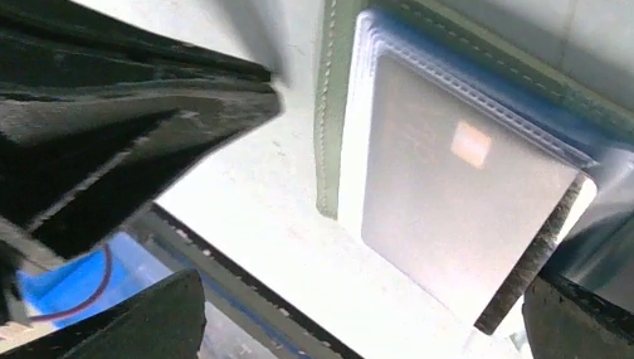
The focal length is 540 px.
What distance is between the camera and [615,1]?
0.09 meters

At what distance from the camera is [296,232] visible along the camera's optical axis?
256mm

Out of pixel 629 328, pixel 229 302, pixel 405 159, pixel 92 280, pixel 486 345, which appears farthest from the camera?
pixel 92 280

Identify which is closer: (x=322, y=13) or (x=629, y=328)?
(x=629, y=328)

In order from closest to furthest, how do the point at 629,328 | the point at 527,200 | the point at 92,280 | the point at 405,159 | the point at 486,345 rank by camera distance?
the point at 629,328
the point at 527,200
the point at 405,159
the point at 486,345
the point at 92,280

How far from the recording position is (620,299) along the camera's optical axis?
0.413 feet

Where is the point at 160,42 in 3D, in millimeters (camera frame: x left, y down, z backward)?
(41, -36, -151)

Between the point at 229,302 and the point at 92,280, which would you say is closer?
the point at 229,302

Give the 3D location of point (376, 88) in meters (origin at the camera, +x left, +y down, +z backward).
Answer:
(-0.015, -0.022, -0.130)

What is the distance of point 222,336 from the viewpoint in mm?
601

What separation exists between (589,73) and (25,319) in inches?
5.77

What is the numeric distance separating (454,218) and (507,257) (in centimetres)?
1.7

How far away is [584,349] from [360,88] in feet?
0.26

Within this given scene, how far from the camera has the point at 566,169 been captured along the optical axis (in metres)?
0.10

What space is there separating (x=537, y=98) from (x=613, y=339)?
0.05 m

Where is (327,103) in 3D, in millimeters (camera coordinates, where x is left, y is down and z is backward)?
(-4, -22, -162)

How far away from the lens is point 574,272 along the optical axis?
0.413 feet

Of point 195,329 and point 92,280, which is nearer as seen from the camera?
point 195,329

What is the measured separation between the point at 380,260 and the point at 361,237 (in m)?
0.04

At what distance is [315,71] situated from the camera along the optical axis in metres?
0.16

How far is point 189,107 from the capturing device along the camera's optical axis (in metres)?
0.15

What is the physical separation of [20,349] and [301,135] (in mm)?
118

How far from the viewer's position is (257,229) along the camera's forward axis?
293 mm
